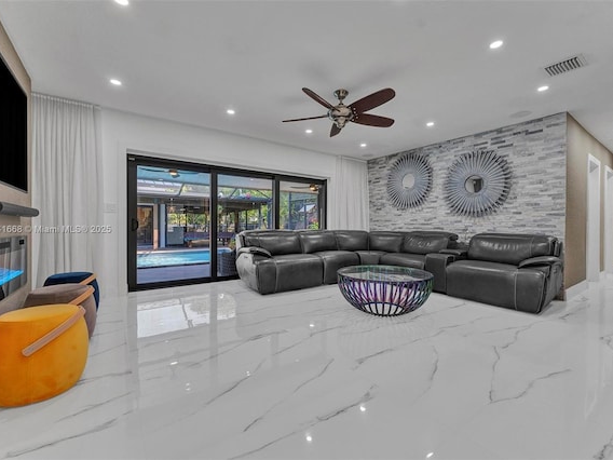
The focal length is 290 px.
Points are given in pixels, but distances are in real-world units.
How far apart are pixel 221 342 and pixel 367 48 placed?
2705mm

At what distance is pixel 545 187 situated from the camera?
3.76 m

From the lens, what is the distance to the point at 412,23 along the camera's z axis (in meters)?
2.13

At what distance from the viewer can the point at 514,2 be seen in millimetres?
1904

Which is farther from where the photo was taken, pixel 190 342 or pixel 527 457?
pixel 190 342

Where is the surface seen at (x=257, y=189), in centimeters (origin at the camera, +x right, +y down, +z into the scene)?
(-91, -75, 547)

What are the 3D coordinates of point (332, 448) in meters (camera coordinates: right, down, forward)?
(0.11, 0.90, 1.20)

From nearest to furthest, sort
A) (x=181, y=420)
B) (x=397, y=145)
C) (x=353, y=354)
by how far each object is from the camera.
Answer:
(x=181, y=420)
(x=353, y=354)
(x=397, y=145)

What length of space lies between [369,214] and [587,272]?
3.83 meters

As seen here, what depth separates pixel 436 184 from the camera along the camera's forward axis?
17.2 feet

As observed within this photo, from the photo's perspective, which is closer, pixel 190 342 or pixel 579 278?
pixel 190 342

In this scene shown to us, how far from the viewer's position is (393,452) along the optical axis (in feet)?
3.83

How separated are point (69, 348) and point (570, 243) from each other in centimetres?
525

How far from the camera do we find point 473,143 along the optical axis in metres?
4.63

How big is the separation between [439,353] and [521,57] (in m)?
2.64

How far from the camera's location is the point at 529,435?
4.05ft

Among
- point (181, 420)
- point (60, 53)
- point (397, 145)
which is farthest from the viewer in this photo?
point (397, 145)

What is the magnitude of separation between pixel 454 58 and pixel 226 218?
12.9ft

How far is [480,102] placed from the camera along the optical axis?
3.43 metres

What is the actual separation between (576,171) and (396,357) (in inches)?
157

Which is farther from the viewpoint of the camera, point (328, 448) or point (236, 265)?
point (236, 265)

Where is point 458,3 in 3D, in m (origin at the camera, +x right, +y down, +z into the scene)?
(1.03, -1.53, 1.93)

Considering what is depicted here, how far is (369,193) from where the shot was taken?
661cm
